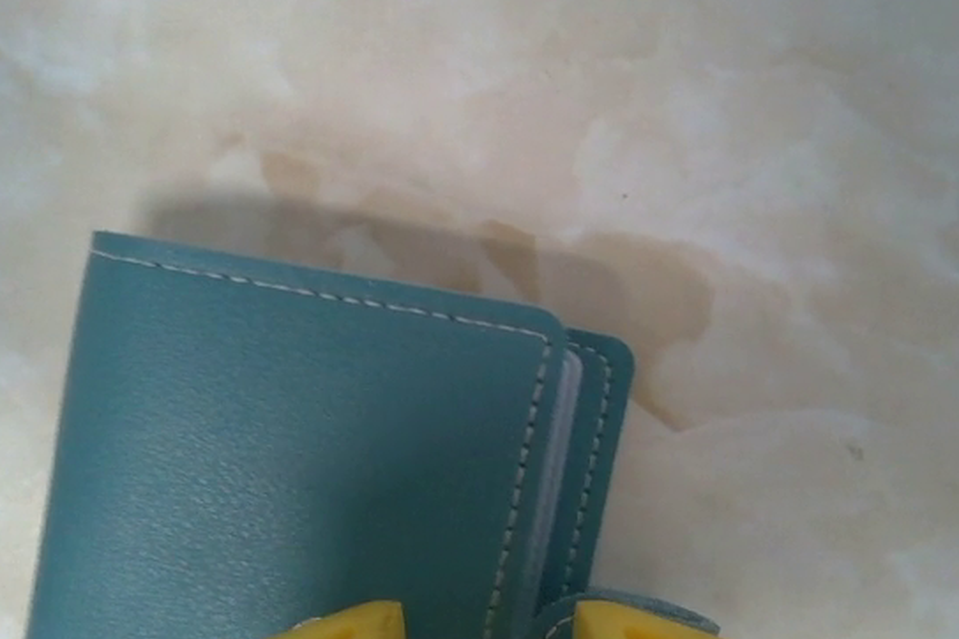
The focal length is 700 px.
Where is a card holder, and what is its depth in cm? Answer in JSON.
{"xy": [295, 443], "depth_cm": 9.3}
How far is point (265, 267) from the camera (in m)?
0.092
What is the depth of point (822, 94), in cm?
11.2
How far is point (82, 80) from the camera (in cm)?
10.8
